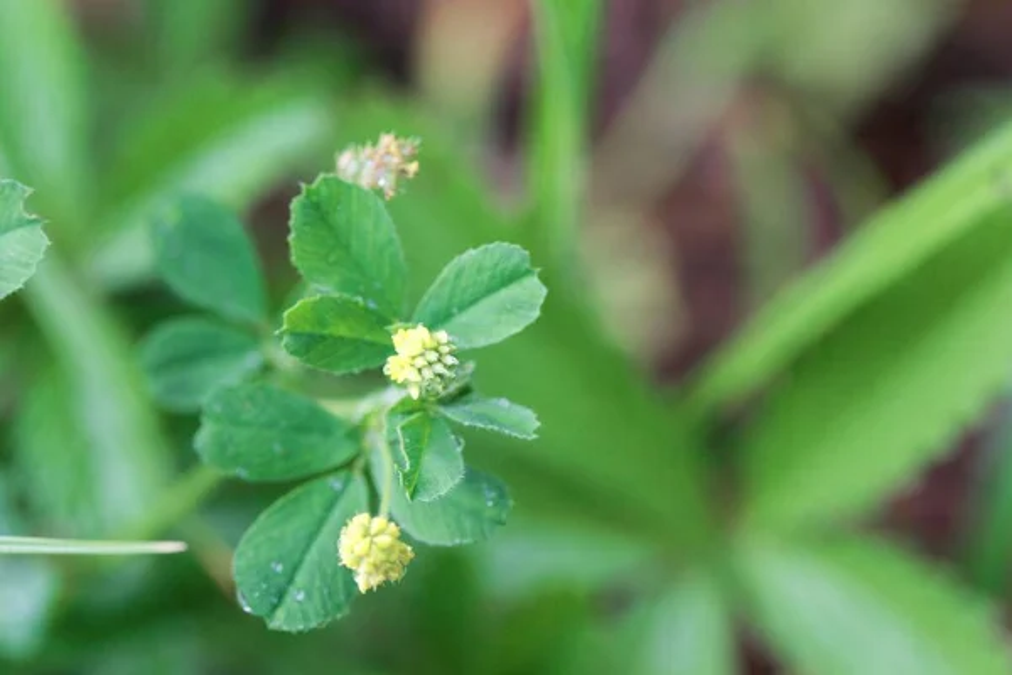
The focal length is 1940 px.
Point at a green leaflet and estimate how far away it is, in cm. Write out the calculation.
Position in the image: (272, 434)
Edges: (201, 426), (358, 446)
Size in pixels = sqrt((358 - 201)^2 + (446 - 426)^2) = 158 px
True size ≈ 1.2 cm
Depth = focal length * true size / size in pixels = 1940 * 1.2 / 158 = 14.7 cm
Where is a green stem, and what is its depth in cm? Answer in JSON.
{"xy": [385, 456], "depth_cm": 13.3}
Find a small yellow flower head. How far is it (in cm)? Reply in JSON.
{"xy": [380, 162], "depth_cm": 13.4}
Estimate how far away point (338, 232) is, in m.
0.135
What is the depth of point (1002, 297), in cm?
18.2
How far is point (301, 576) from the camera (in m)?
0.133
